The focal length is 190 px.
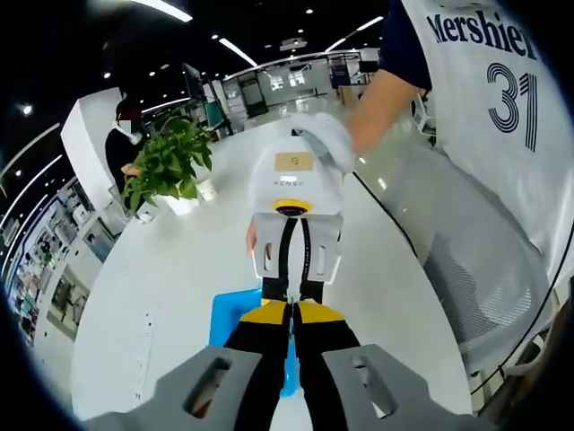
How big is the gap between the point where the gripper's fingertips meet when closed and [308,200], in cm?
7.0

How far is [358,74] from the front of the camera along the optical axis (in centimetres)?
388.9

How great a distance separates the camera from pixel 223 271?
0.388 meters

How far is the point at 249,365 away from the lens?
0.047m

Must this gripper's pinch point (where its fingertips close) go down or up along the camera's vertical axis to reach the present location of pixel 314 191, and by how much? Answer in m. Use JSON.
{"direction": "up", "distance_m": 0.074}

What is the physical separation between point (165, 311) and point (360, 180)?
0.620m

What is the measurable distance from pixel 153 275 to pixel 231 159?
0.759 metres

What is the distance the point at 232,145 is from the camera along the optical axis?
126.1cm

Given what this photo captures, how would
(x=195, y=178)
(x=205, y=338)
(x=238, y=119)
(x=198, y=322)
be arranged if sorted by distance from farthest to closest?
(x=238, y=119)
(x=195, y=178)
(x=198, y=322)
(x=205, y=338)

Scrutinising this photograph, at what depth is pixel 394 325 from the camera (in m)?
0.216

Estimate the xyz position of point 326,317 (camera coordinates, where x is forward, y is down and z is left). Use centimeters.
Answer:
(8.8, 5.3, -1.9)

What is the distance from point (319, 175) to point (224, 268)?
1.160ft

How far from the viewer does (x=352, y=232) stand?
1.253ft

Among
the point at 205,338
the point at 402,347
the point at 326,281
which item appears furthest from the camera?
the point at 205,338

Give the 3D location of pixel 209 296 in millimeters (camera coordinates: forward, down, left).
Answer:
(342, 165, 167)

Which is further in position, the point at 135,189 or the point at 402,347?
the point at 135,189

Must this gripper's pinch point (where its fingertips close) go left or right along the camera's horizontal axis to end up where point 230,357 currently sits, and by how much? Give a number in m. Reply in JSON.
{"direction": "left", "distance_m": 0.024}

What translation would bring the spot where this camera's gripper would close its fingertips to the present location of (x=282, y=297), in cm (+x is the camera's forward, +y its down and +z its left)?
(5.2, 1.8, 1.1)

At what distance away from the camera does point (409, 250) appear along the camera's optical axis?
0.305 metres

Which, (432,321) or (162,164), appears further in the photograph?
(162,164)

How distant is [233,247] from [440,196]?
1.532 ft

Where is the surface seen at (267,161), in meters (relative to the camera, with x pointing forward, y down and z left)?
(0.123, -0.037, 0.015)

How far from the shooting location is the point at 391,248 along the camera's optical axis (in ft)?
1.058

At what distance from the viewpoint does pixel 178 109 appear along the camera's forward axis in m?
4.282

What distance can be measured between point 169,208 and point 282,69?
233.80 inches

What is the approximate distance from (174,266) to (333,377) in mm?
524

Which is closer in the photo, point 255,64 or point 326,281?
point 326,281
